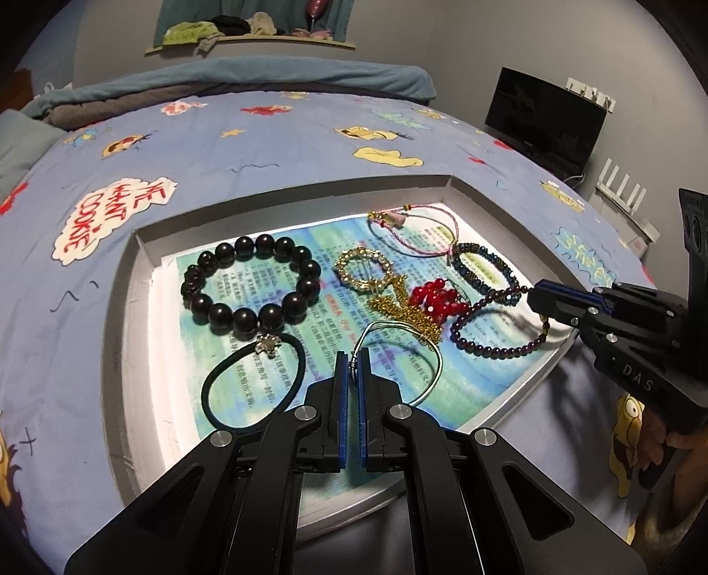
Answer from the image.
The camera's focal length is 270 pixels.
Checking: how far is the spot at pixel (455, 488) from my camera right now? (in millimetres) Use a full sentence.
The distance between the lens and the spot at pixel (455, 488) is 48 millimetres.
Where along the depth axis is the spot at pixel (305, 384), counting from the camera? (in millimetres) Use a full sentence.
From where the picture was taken, the spot at pixel (305, 384) is about 126 millimetres away.
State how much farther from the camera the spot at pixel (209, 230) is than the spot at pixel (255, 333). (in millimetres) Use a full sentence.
How much farther the spot at pixel (209, 230) is than the spot at pixel (255, 333) from the camera: 32 millimetres.
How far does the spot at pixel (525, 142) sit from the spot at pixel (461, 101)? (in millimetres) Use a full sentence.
A straight line from the spot at pixel (461, 101) to the spot at pixel (525, 142) would be 700 millimetres long.
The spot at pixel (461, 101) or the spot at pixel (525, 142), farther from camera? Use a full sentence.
Of the spot at pixel (461, 101) and the spot at pixel (525, 142), the one sitting further away is the spot at pixel (461, 101).
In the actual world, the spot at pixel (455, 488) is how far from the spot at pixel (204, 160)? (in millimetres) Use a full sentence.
In the real scene, the spot at pixel (455, 488) and the spot at pixel (204, 160) are separated by 388 millimetres, point to point.
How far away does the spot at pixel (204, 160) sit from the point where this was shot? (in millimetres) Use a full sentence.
Looking through the camera, the spot at pixel (204, 160) is about 285 millimetres away.
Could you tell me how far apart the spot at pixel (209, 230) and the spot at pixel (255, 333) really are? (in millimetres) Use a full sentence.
Measured in 3D, the distance from the spot at pixel (209, 230) to the spot at pixel (255, 333) is 89 millimetres.
